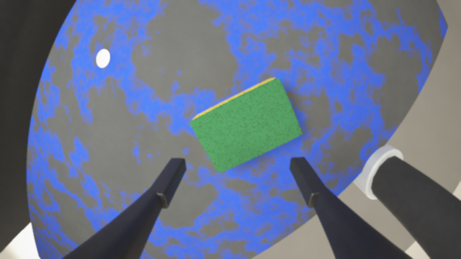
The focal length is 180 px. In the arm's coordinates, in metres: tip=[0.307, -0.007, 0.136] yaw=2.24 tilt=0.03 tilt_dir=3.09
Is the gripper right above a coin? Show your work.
Coin: at (103, 58)
Going straight down, the gripper lands at: (236, 133)
Gap right in the picture ≈ -0.167 m
Gap up in the picture ≈ 0.093 m
Picture right, in the arm's axes = (cos(yaw), sin(yaw)) = (cos(2.24), sin(2.24)) = (-0.620, 0.784)
Picture up, in the arm's axes = (-sin(yaw), cos(yaw)) = (-0.784, -0.620)
Move = gap right × picture right + gap up × picture up = -0.167 × (-0.620, 0.784) + 0.093 × (-0.784, -0.620) = (0.031, -0.189) m
Target = tip + move = (0.307, -0.007) + (0.031, -0.189) = (0.338, -0.196) m
Distance to move = √(0.031² + (-0.189)²) = 0.192 m
Lined up (within 0.02 m)? 0.192 ≥ 0.02, so no
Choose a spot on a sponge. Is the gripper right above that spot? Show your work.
Sponge: at (247, 125)
Going straight down, the gripper lands at: (236, 133)
Gap right in the picture ≈ 0.011 m
Gap up in the picture ≈ 0.008 m
Picture right, in the arm's axes = (cos(yaw), sin(yaw)) = (cos(2.24), sin(2.24)) = (-0.620, 0.784)
Picture up, in the arm's axes = (-sin(yaw), cos(yaw)) = (-0.784, -0.620)
Move = gap right × picture right + gap up × picture up = 0.011 × (-0.620, 0.784) + 0.008 × (-0.784, -0.620) = (-0.013, 0.004) m
Target = tip + move = (0.307, -0.007) + (-0.013, 0.004) = (0.294, -0.003) m
Distance to move = √((-0.013)² + 0.004²) = 0.014 m
Lined up (within 0.02 m)? 0.014 < 0.02, so yes
